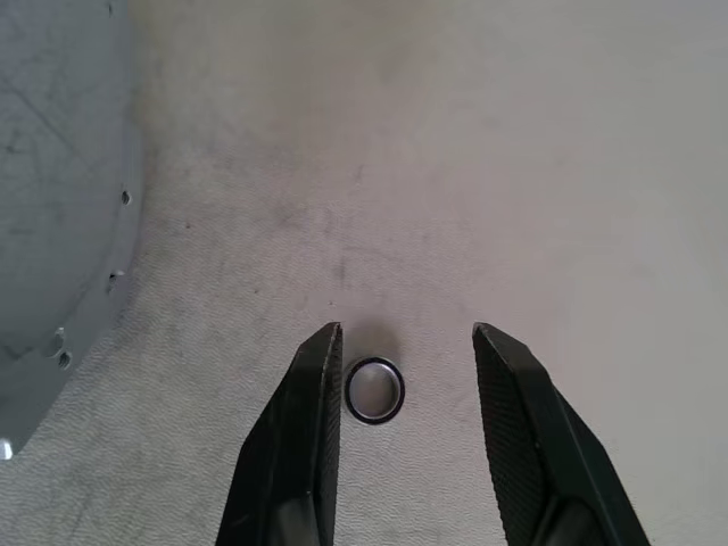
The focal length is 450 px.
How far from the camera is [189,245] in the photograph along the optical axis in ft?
0.45

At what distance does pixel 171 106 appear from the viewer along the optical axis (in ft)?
0.46

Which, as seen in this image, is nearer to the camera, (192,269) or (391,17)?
(192,269)

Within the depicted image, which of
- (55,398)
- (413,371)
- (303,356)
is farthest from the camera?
(413,371)

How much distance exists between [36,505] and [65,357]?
0.04 meters

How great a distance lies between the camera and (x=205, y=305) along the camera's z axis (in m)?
0.14

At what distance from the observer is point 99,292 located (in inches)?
4.86

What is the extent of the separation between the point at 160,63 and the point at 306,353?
11.2cm

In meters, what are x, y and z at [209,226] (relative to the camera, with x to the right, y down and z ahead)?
(-0.046, -0.014, 0.139)

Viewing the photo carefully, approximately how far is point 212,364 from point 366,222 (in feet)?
0.22

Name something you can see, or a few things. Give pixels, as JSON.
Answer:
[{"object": "small black ring", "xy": [373, 389]}]

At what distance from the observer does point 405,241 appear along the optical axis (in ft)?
0.52

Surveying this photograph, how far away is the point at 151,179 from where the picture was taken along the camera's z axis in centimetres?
13.4

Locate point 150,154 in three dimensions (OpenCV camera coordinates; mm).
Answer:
(-63, -36, 135)

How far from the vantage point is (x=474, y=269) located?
16.4cm

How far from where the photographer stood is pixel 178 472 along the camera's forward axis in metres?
0.12

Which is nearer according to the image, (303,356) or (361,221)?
(303,356)
